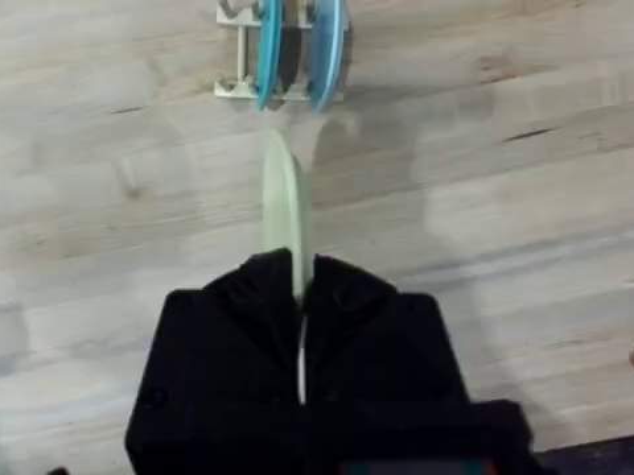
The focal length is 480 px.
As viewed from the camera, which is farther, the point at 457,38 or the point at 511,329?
the point at 511,329

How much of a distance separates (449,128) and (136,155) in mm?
318

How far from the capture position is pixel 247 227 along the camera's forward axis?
1.638 ft

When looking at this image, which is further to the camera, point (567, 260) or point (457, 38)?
point (567, 260)

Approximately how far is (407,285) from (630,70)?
0.307 metres

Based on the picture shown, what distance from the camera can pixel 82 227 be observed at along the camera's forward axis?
493 millimetres

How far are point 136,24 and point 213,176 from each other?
166 millimetres

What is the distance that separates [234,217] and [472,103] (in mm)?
266

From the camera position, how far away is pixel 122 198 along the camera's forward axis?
49.0 centimetres

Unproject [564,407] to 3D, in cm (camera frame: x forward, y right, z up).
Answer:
(54.2, 27.0, -18.6)

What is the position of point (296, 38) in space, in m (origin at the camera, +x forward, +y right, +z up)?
(0.466, -0.020, 0.193)

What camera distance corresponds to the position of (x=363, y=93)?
0.483 meters

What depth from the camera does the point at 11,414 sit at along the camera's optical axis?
521 millimetres

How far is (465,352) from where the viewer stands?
20.82 inches

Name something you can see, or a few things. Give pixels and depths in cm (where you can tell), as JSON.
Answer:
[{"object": "plate", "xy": [283, 205]}, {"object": "dish rack", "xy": [245, 90], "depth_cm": 46.4}]

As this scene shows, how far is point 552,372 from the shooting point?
536 mm

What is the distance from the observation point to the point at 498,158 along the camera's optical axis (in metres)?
0.498
